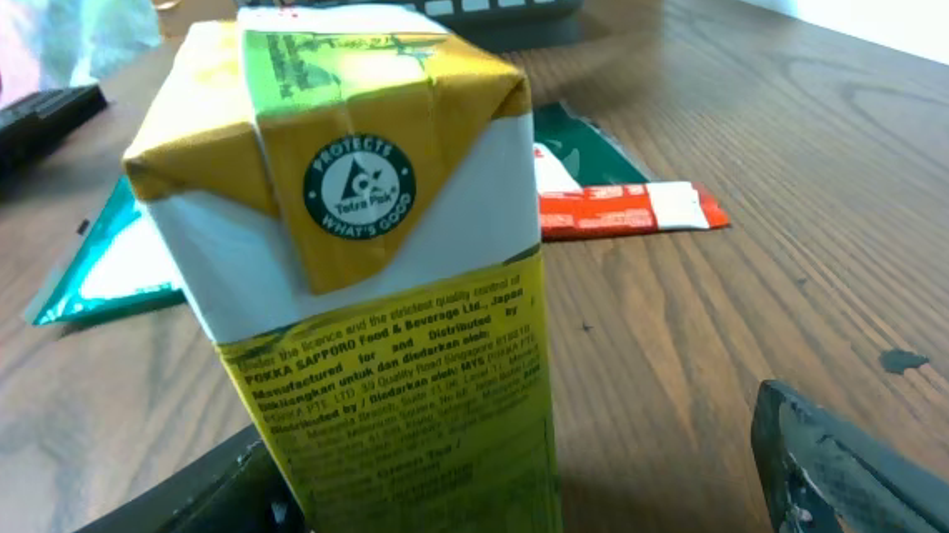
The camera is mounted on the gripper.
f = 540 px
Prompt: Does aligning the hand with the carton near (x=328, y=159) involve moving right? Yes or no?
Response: No

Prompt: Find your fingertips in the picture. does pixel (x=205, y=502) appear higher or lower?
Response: Lower

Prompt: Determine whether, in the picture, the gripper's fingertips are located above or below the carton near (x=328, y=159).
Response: Below

